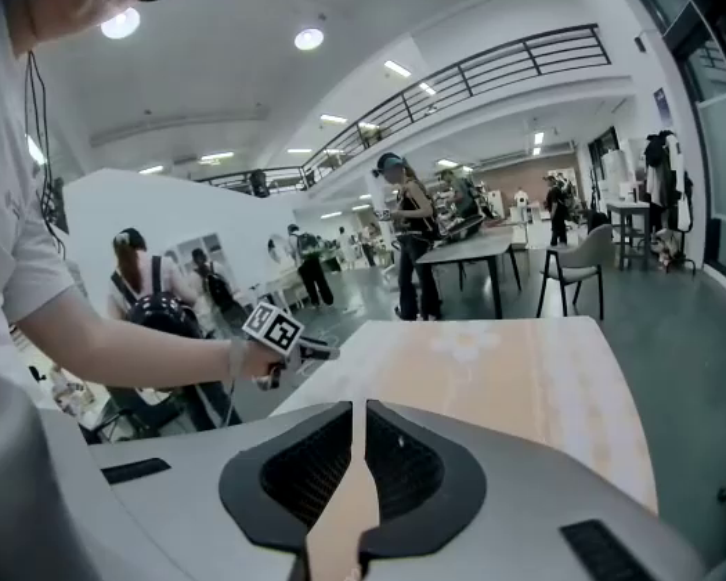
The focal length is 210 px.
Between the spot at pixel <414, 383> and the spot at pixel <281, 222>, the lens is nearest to the spot at pixel <414, 383>.
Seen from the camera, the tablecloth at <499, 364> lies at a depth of 38 centimetres.
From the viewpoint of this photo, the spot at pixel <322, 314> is 318 centimetres away.
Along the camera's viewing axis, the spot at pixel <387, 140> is 361 centimetres out.
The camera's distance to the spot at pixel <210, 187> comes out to 280 centimetres.
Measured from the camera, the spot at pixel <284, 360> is 37 centimetres away.
